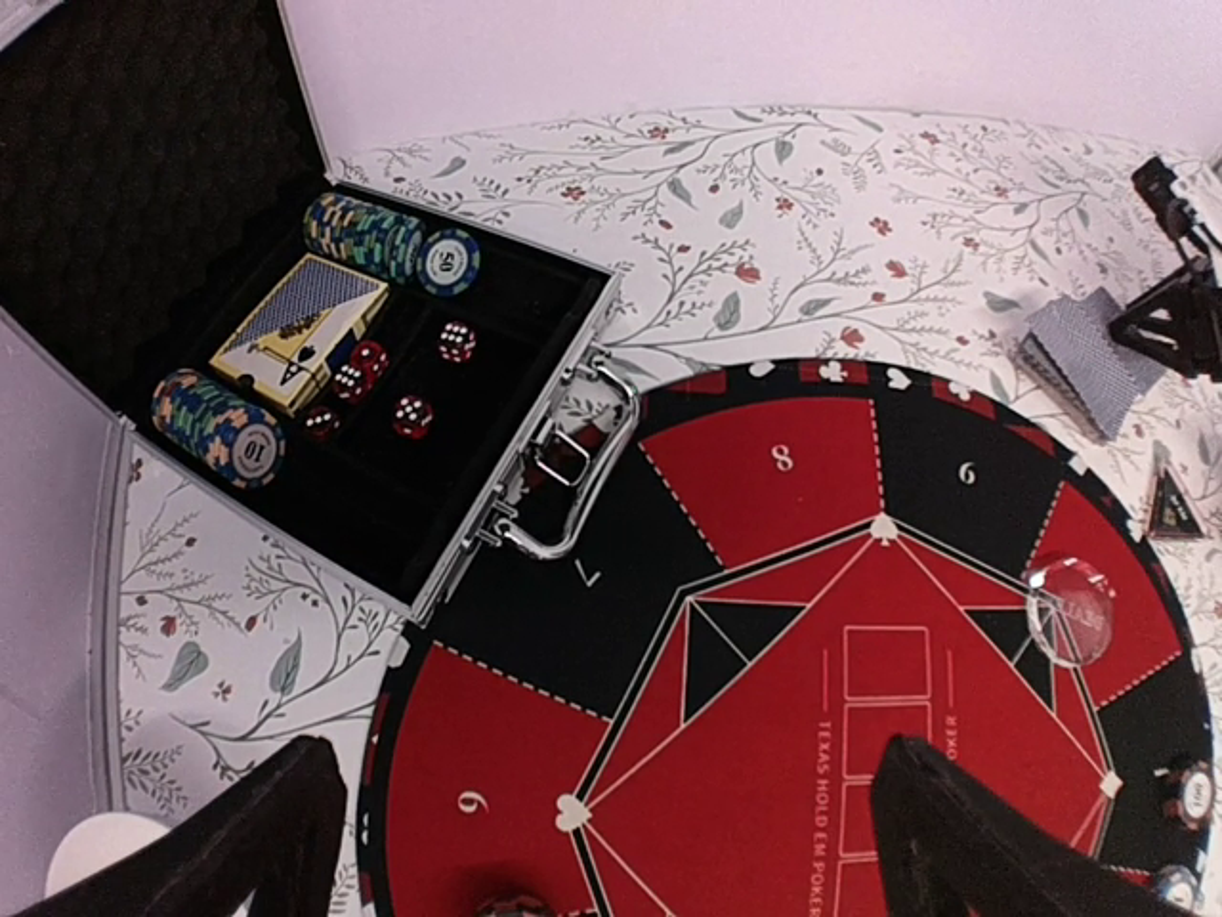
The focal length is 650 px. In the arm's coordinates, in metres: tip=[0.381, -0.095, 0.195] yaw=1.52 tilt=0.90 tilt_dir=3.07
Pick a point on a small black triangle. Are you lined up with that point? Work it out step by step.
Small black triangle: pixel (753, 625)
Spot straight below the gripper: (594, 760)
Offset right in the image ≈ 0.072 m
Offset up in the image ≈ 0.060 m
Image right, in the arm's axes = (cos(yaw), sin(yaw)) = (cos(1.52), sin(1.52)) = (0.051, 0.999)
Image up, in the arm's axes = (-sin(yaw), cos(yaw)) = (-0.999, 0.051)
Move = offset right × image right + offset up × image up = 0.072 × (0.051, 0.999) + 0.060 × (-0.999, 0.051) = (-0.056, 0.075) m
Target = tip + move = (0.381, -0.095) + (-0.056, 0.075) = (0.325, -0.020) m
Distance to move = √((-0.056)² + 0.075²) = 0.094 m
Lined up (within 0.02 m)? 0.094 ≥ 0.02, so no
